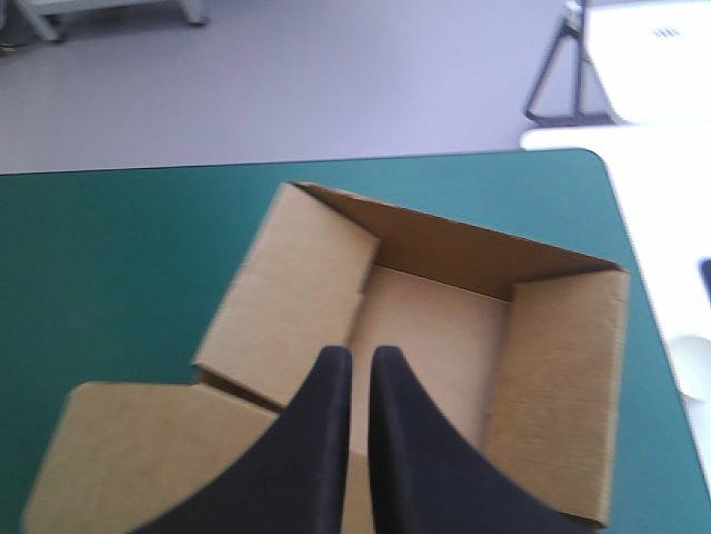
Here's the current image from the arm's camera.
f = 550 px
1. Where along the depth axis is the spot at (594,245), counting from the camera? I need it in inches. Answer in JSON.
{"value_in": 21.4}
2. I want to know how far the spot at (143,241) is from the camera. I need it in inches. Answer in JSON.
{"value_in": 23.6}
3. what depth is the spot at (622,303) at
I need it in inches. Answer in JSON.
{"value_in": 15.9}
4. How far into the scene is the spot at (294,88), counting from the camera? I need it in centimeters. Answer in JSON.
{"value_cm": 194.6}
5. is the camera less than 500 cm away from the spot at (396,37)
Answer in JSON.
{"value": true}
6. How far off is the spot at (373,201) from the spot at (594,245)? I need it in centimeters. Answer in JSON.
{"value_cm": 23.8}
